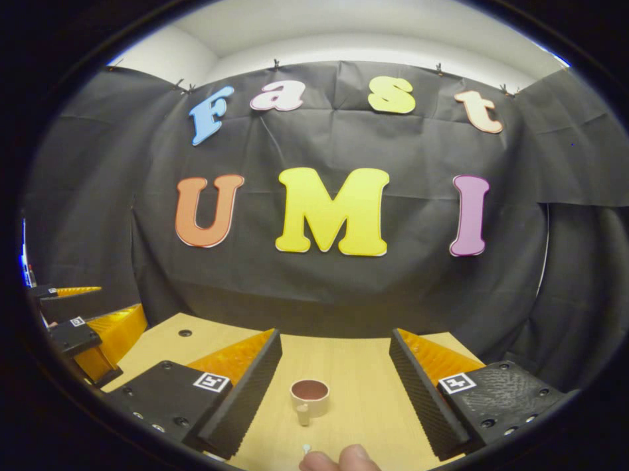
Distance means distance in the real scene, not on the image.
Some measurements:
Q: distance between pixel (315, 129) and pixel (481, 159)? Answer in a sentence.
The distance is about 66.3 cm.
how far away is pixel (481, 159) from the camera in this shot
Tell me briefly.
Estimated at 59.4 cm.
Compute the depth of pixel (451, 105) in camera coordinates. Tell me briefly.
Maybe 61.9 cm.
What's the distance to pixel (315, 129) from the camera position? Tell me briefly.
About 70.3 cm from the camera.
